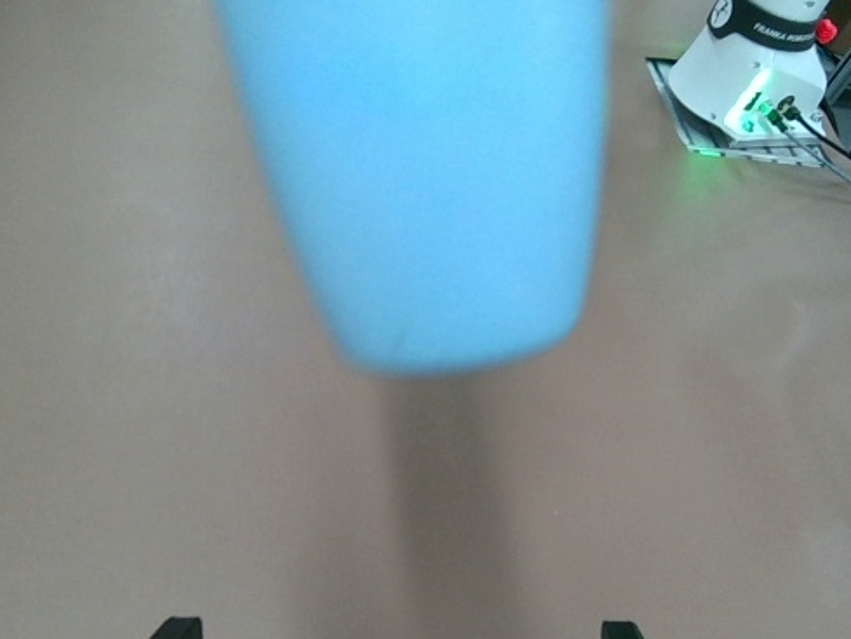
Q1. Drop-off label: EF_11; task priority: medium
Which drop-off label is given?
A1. EF_11

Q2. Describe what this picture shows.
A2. A blurry, smooth blue object hangs into view from the top over a plain brownish surface, with a white robot base lit by a green light in the upper right corner and two dark gripper tips at the bottom edge.

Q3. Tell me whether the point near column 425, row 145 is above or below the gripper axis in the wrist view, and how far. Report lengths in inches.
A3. Up 4.4 in.

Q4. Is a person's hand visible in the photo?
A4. No, none is visible.

